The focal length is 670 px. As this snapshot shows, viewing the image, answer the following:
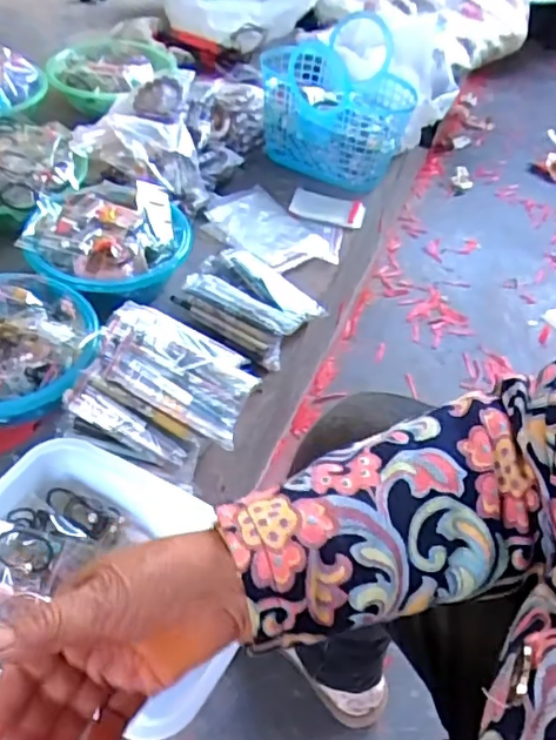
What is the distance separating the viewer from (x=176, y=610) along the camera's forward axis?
0.313 metres

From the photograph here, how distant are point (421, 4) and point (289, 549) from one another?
164.2cm

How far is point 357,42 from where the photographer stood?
1305 mm

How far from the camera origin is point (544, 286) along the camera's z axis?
4.526 feet

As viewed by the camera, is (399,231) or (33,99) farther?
(399,231)

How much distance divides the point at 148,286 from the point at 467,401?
61.2 centimetres

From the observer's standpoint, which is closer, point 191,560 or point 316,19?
point 191,560

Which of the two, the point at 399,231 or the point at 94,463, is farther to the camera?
the point at 399,231

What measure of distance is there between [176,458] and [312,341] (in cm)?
51.8

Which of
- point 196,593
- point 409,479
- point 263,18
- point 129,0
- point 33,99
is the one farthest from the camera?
point 129,0

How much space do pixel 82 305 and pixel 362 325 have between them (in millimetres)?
579

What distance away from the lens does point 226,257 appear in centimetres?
96.7

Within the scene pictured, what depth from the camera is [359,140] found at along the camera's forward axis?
3.725ft

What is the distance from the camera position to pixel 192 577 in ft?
1.032

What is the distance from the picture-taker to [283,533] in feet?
1.065

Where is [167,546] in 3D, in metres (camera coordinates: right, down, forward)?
(-0.055, 0.087, 0.326)

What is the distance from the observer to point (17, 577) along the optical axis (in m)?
0.635

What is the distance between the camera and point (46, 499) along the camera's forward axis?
697 millimetres

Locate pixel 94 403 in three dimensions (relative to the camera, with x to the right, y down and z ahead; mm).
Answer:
(-201, 37, 728)

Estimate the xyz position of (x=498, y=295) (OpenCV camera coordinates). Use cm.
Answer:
(43.7, -14.7, 134.5)

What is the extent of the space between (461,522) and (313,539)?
0.082m

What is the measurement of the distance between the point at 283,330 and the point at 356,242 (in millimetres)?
335

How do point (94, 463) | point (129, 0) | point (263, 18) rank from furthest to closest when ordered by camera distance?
point (129, 0) > point (263, 18) > point (94, 463)
